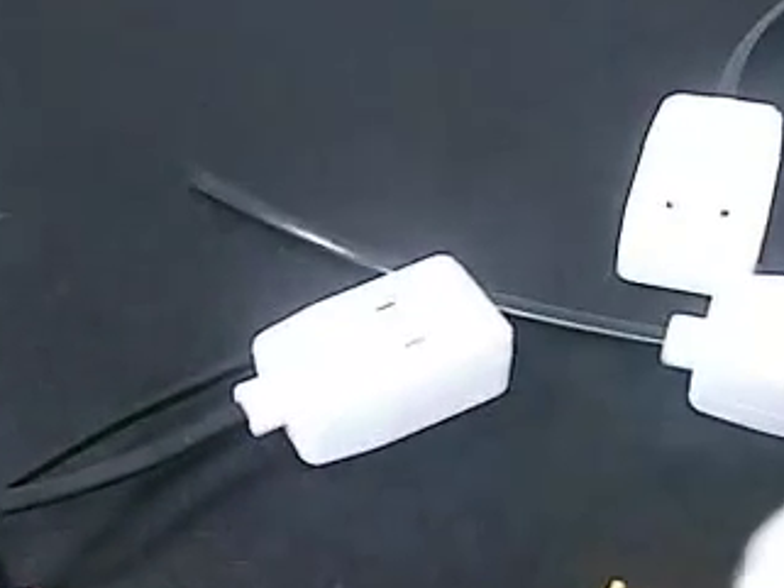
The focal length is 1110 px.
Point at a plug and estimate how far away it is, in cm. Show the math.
Pixel: (406, 350)
Opposite edges: (248, 416), (498, 312)
Apparent span = √((498 − 248)² + (416 − 312)²) = 271 px
Real span ≈ 5.7 cm
Distance = focal length × real span / apparent span = 1110 × 5.7 / 271 = 23.3 cm
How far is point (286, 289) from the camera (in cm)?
26.8
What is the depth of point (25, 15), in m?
0.337
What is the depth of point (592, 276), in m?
0.262
